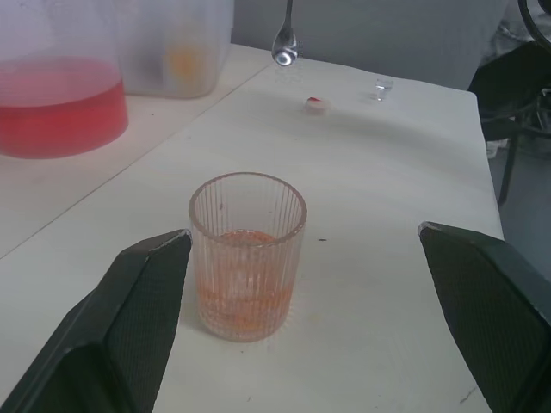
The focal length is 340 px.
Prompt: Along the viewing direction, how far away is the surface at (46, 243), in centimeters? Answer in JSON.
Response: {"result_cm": 29.2}

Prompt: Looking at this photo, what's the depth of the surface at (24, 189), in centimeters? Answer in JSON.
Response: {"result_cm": 34.6}

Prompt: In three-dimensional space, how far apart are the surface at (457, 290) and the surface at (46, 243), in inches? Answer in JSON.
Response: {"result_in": 12.6}

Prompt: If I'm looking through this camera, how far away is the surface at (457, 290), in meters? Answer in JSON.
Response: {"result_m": 0.082}

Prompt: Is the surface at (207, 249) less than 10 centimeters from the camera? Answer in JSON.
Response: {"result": false}

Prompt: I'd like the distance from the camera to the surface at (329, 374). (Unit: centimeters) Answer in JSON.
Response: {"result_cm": 22.0}

